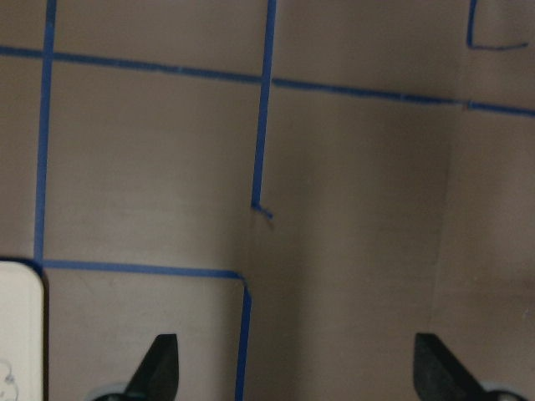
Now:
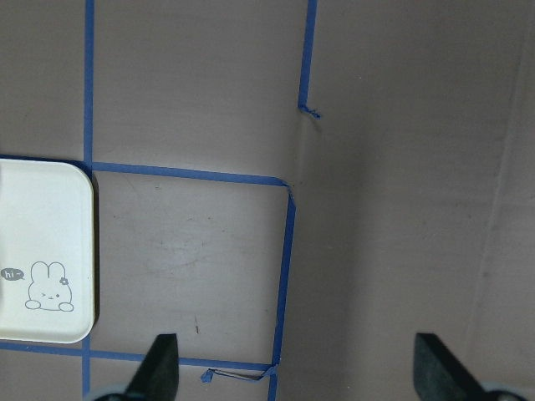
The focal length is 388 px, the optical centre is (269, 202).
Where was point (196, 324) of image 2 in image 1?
hidden
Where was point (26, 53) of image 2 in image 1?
out of view
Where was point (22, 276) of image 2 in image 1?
out of view
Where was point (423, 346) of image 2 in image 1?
on the gripper
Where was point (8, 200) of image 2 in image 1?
out of view
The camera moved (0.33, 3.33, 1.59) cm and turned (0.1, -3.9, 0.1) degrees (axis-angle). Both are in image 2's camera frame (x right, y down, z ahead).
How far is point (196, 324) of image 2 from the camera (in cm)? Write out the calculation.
In image 1: hidden, so can't triangulate
Depth ≈ 48.3 cm
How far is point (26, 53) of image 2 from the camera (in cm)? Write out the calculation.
In image 1: out of view, so can't triangulate
Depth ≈ 42.6 cm
